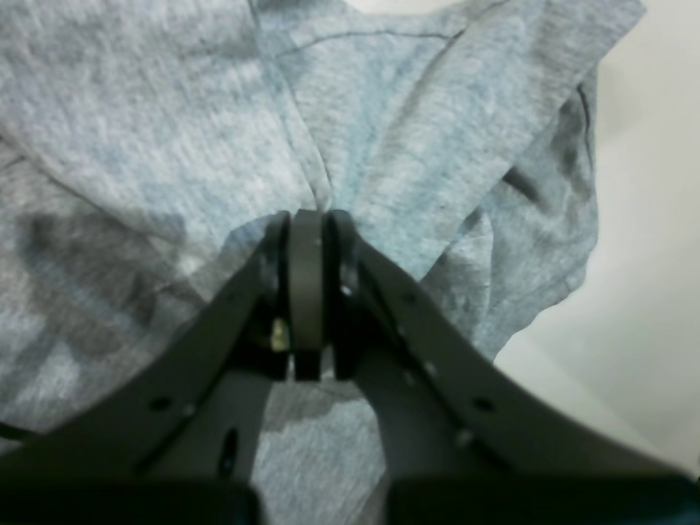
So is the T-shirt located at x=95, y=146 further from the camera than 70 millimeters, would you say? Format: JSON
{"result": true}

So is the spot at x=101, y=227 further from the camera than 300 millimeters, would you say? Format: JSON
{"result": false}

So is the spot at x=250, y=166 further from the camera than 80 millimeters, would you say? Format: JSON
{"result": true}

So is the spot at x=634, y=348 further from the camera than 540 millimeters, would you say? Format: JSON
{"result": false}

So is the spot at x=507, y=233 further from the camera than 100 millimeters, would you say? Format: JSON
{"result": true}

So is the spot at x=160, y=191 further from the camera than 280 millimeters, would you say? Format: JSON
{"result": false}

Can you see whether the spot at x=431, y=324 or the spot at x=582, y=249 is farther from the camera? Format: JSON
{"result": "spot at x=582, y=249"}

